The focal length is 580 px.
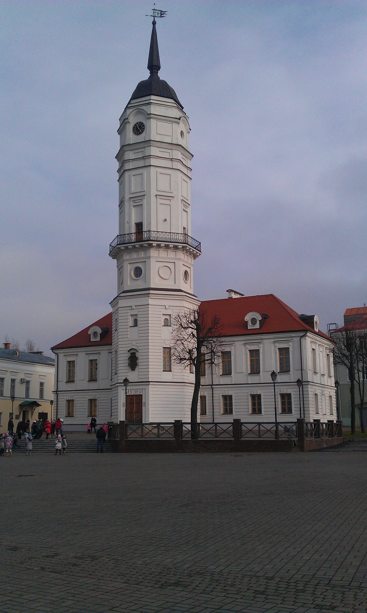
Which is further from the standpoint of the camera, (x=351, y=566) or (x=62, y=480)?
(x=62, y=480)

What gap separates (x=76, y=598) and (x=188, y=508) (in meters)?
5.43

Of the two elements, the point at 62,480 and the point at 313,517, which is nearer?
the point at 313,517

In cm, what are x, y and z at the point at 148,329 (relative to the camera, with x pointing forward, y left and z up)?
(4688, 284, -188)

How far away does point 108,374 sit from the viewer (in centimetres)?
5434

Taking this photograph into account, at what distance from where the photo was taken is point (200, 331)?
4225 cm

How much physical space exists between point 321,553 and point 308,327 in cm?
4353

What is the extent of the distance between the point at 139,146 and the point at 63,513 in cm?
4293

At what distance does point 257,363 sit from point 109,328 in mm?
15427

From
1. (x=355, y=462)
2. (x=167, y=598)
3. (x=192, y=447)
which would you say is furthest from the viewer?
(x=192, y=447)

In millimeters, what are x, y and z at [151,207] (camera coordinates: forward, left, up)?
(48594, 2654, 8339)

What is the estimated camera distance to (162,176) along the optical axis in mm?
49375

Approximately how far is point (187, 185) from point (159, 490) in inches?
1585

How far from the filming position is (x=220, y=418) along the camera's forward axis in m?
51.0

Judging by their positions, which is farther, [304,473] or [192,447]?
[192,447]

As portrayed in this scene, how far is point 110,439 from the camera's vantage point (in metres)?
35.6

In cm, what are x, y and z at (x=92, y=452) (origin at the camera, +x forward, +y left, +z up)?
(3338, 526, -847)

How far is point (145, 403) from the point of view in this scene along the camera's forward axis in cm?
4569

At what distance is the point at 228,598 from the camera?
19.0 ft

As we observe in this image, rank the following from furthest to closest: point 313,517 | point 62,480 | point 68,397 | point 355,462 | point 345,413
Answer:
1. point 345,413
2. point 68,397
3. point 355,462
4. point 62,480
5. point 313,517

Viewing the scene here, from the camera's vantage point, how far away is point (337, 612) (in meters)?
5.29

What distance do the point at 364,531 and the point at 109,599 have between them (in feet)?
14.9

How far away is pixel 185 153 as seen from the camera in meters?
51.4
